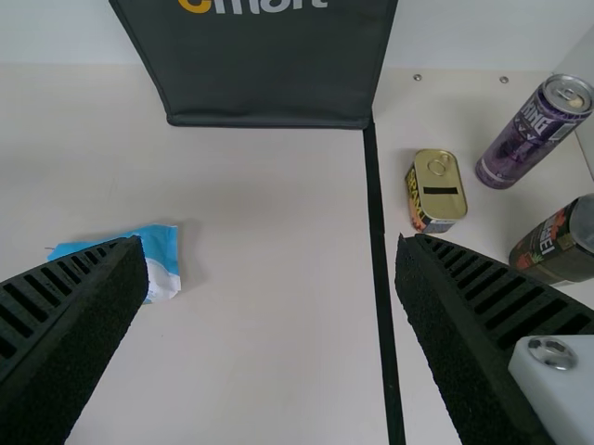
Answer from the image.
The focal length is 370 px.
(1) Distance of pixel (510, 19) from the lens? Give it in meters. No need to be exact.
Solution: around 0.52 m
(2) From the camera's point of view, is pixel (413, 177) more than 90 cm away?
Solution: no
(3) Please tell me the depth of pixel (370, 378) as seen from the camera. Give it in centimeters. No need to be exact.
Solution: around 40 cm
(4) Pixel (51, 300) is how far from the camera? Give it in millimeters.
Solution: around 83 mm
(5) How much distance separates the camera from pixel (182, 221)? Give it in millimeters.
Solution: around 473 mm
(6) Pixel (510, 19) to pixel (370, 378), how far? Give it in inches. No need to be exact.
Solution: around 21 in
